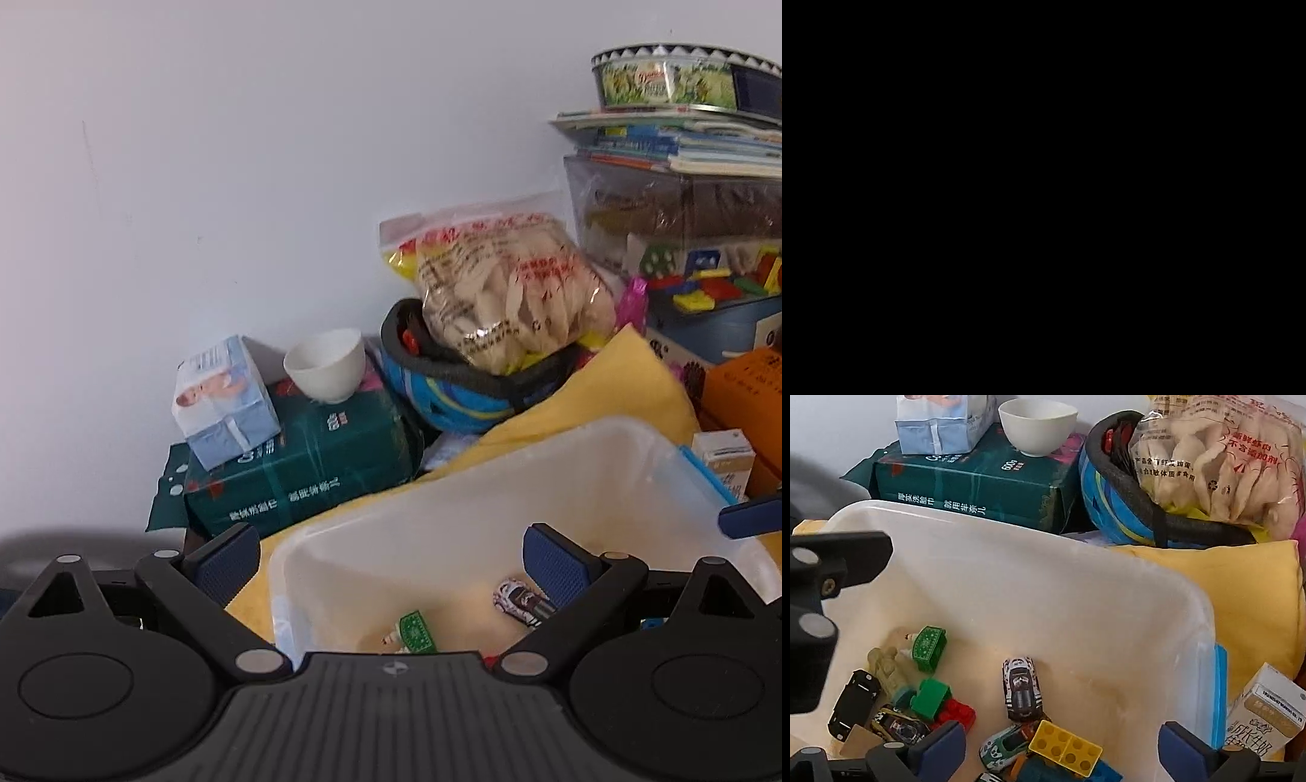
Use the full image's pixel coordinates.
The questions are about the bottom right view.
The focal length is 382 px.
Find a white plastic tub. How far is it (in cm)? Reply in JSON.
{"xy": [1048, 551], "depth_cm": 24.1}
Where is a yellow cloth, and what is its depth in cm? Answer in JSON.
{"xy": [1241, 592], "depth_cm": 32.7}
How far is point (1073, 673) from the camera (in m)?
0.34
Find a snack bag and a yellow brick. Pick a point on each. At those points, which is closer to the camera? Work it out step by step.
Snack bag: pixel (1221, 448), depth ≈ 34.6 cm
Yellow brick: pixel (1065, 748), depth ≈ 25.8 cm
Comparison: 25.8 < 34.6
Answer: yellow brick
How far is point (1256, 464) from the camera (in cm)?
33.8
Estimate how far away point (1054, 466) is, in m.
0.44
